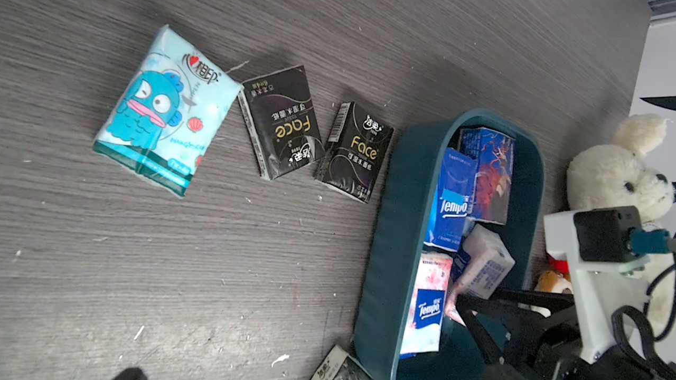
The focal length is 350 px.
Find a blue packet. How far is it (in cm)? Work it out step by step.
Position in the image: (158, 132)
Edges: (136, 173), (201, 53)
Span in the image = sqrt((201 - 136)^2 + (173 - 53)^2) = 136 px
Real span: about 7.2 cm
Depth = focal length * real span / span in the image = 350 * 7.2 / 136 = 18.5 cm
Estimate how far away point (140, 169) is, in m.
0.19
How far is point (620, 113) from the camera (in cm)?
58.1
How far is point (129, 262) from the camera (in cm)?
21.9
